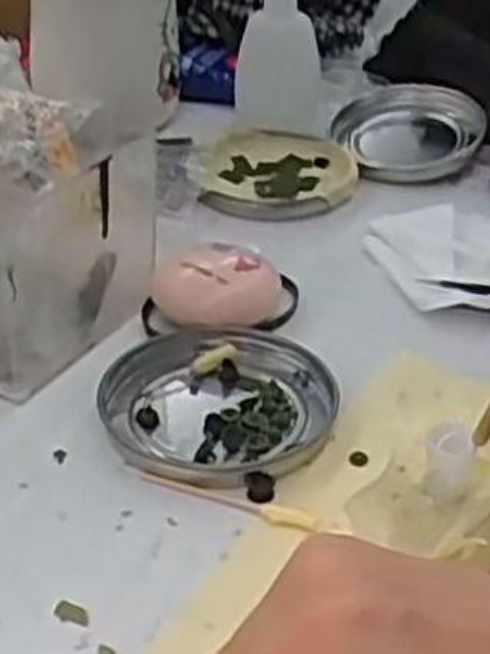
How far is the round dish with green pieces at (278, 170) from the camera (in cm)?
52.4
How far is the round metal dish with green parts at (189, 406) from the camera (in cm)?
37.0
